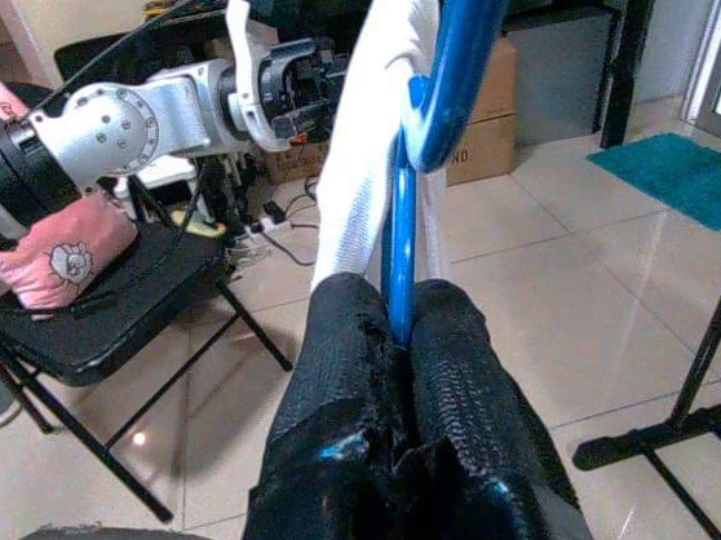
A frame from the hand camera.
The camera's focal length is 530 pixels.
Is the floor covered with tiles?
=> Yes, the floor is covered with light-coloured tiles.
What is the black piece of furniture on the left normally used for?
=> It is a folding chair, normally used for sitting on.
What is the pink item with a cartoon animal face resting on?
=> The pink item is resting on the seat of the black chair.
Guess how far the bar @ (401,233) is from the lens. I need it in centimeters. A rough figure will do.
=> Depth: 9 centimetres.
Where along the depth axis is the surface at (239,22), counting from the camera in centimeters? A rough figure will do.
=> 29 centimetres from the camera.
